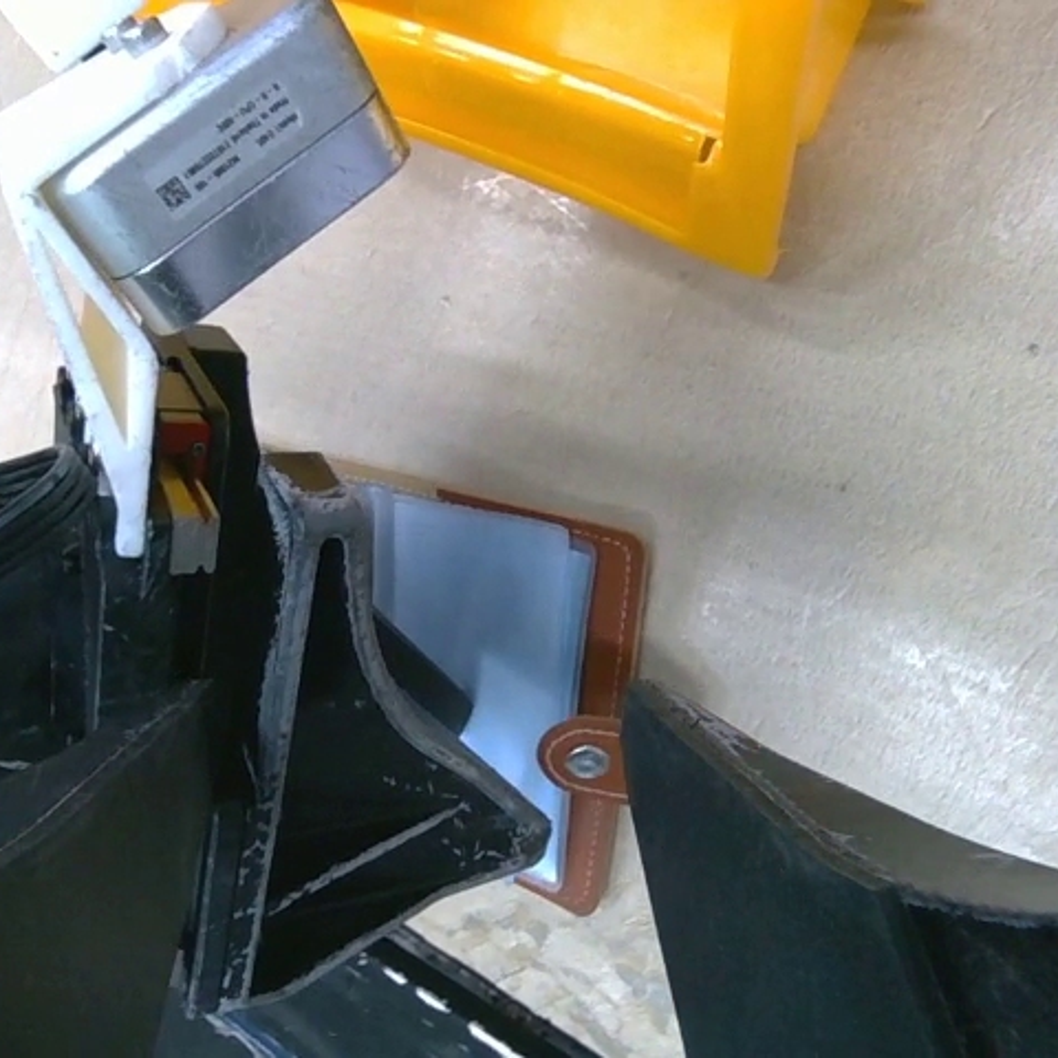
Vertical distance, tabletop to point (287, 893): 97 millimeters.
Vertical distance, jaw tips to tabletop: 97 millimeters.
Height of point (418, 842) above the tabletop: 70 millimeters.
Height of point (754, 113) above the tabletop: 57 millimeters.
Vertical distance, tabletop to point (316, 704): 98 millimeters.
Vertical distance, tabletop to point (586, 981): 0 millimeters.
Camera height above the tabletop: 210 millimeters.
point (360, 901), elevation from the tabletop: 81 millimeters.
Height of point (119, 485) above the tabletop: 126 millimeters.
